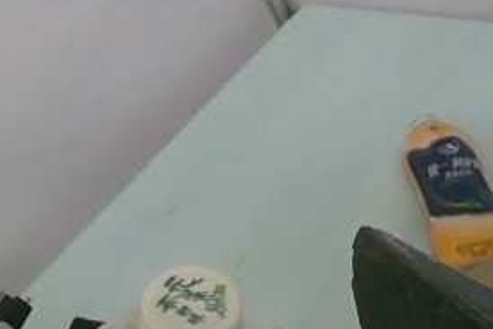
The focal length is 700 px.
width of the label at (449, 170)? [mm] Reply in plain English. The breadth of the label at (449, 170) is about 54 mm.
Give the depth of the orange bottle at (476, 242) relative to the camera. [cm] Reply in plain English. The camera sees the orange bottle at (476, 242) at a depth of 52.4 cm.
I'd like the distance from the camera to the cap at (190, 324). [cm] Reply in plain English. The cap at (190, 324) lies at roughly 19.8 cm from the camera.
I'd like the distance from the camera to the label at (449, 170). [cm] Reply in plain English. Relative to the camera, the label at (449, 170) sits at a depth of 59.2 cm.
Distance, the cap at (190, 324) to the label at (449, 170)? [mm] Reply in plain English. A string stretched from the cap at (190, 324) to the label at (449, 170) would measure 464 mm.
